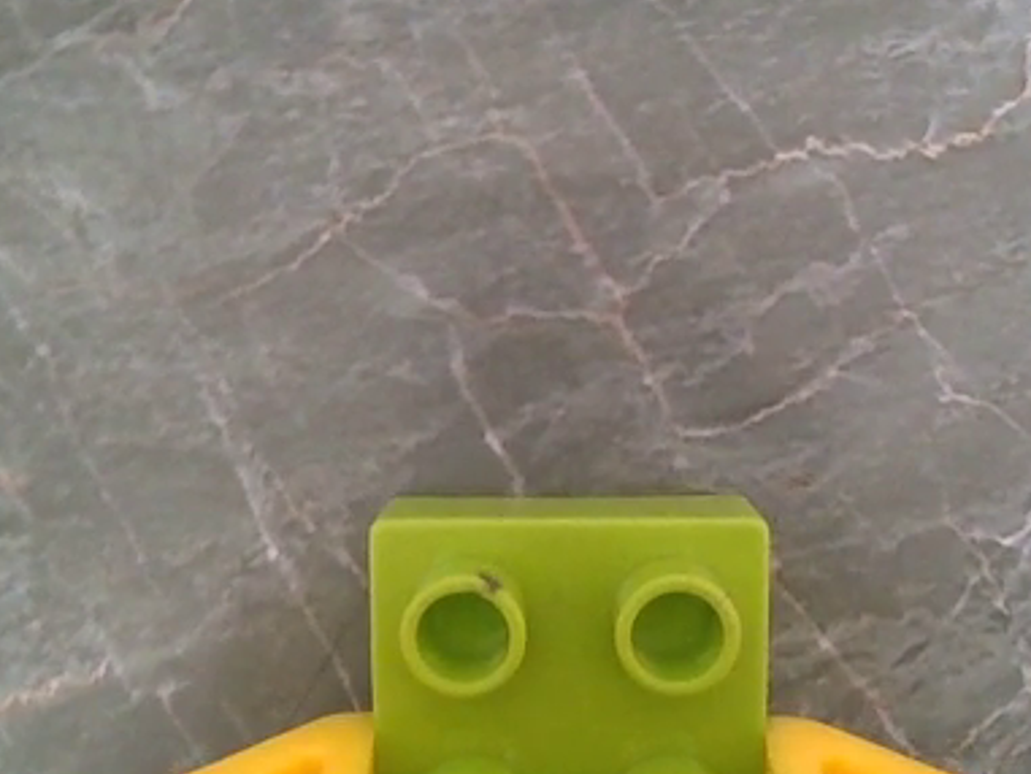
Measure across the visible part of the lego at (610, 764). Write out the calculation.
Real size ≈ 3.0 cm
Edge pixels: (377, 764), (761, 764)
Size in pixels = 761 - 377 = 384 px
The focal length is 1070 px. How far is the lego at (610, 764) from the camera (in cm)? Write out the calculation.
Depth = focal length * real size / size in pixels = 1070 * 3.0 / 384 = 8.4 cm
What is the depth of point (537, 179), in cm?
9.1
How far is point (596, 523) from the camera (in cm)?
8.2
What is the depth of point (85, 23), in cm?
9.0
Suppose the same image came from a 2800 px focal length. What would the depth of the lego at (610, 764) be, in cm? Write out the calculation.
Depth = focal length * real size / size in pixels = 2800 * 3.0 / 384 = 21.9 cm
